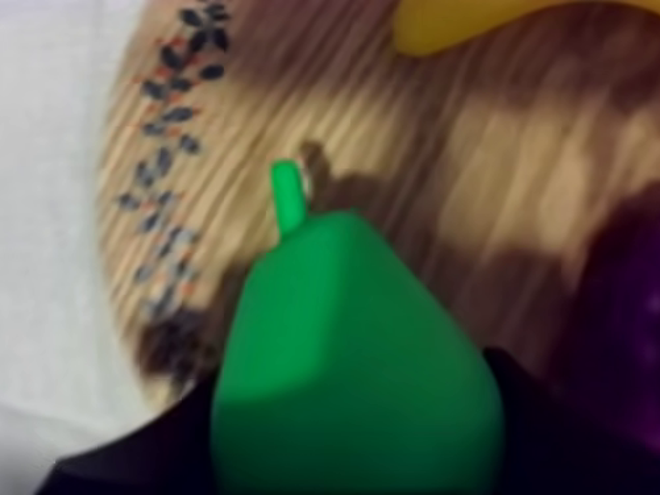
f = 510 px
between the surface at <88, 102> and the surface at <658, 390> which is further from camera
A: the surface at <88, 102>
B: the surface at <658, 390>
A
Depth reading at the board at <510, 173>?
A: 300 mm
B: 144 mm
B
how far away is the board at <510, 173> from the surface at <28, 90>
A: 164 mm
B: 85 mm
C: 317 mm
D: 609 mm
A
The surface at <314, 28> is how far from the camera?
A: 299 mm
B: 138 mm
B
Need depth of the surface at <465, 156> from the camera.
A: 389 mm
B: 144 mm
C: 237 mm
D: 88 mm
B
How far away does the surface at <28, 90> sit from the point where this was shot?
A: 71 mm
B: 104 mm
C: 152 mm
C
